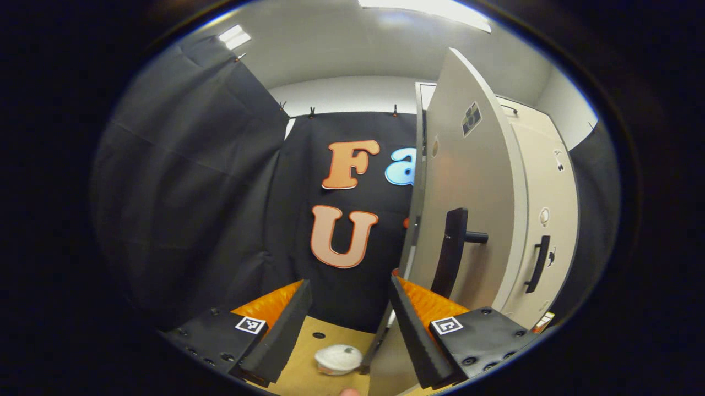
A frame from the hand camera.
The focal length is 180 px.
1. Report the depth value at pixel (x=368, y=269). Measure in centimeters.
About 71.9 cm
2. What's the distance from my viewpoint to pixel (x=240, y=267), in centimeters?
About 59.1 cm
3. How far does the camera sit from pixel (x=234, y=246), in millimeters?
About 579 mm
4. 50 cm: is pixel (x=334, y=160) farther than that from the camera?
Yep
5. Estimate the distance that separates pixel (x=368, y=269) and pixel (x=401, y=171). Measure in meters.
About 0.516 m
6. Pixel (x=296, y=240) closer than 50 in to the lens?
Yep
